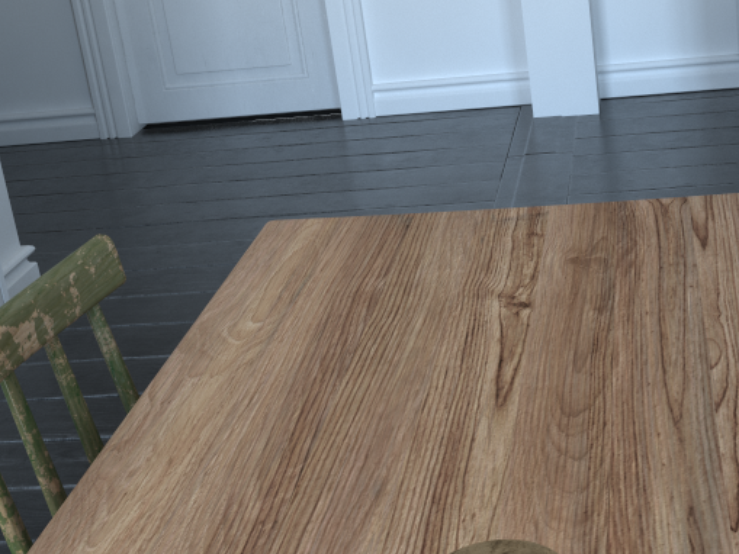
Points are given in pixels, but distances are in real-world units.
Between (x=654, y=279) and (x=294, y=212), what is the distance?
2547 mm

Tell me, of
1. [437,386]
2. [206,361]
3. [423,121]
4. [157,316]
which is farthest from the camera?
[423,121]

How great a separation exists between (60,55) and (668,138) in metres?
2.26

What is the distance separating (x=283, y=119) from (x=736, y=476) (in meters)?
3.90

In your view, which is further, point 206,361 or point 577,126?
point 577,126

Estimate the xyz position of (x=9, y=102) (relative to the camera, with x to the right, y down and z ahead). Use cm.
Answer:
(-133, -66, 486)

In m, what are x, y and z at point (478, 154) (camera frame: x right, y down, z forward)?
(0.34, -0.39, 4.02)

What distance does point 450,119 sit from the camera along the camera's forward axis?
4426mm

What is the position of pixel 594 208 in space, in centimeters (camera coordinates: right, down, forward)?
(26, -8, 148)

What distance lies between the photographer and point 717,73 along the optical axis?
4.28 meters

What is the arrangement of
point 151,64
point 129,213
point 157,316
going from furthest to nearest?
point 151,64, point 129,213, point 157,316

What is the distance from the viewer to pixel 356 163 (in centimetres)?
412

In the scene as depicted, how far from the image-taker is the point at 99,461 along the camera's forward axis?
3.61ft

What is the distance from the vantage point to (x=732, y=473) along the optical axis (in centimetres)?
94

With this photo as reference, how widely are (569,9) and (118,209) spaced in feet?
5.17

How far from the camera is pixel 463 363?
1.17m

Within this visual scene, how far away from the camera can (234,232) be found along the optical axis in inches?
145

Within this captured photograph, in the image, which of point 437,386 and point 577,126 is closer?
point 437,386

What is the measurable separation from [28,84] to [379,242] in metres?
3.64

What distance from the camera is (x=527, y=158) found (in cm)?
390

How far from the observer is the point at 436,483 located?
997 mm

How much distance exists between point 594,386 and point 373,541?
0.26 meters

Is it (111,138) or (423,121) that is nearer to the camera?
(423,121)
